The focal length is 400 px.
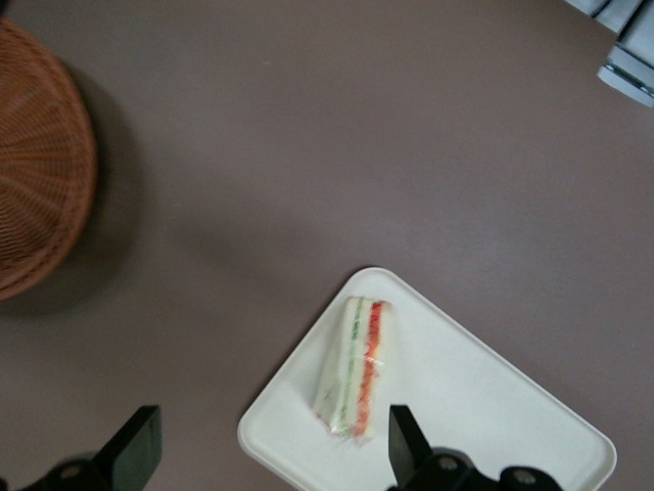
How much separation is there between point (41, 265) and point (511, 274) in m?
0.493

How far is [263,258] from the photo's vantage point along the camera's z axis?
0.443 m

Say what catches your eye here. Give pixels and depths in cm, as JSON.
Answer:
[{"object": "basket", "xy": [36, 174], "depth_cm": 42.0}, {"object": "tray", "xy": [491, 410], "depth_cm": 44.7}, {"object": "sandwich", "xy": [357, 366], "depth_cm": 39.0}]

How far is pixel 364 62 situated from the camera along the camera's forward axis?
42.5 cm

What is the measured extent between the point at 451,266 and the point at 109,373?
0.409 meters

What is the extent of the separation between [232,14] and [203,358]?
14.98 inches

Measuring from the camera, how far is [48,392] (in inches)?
18.10

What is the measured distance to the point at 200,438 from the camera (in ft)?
1.508

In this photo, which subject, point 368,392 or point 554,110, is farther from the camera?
point 554,110

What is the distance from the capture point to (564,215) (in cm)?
43.1

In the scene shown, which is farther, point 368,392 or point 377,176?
point 377,176

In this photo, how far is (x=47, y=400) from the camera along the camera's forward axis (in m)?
0.461

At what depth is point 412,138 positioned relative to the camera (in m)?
0.429

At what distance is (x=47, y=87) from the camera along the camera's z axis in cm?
40.9

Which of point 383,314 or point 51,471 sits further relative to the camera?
point 383,314

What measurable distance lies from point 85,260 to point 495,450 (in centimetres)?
51.4

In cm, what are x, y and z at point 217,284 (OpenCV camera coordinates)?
(-12.7, 3.8, 44.6)

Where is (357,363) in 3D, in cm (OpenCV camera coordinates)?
(2.7, 11.1, 39.2)
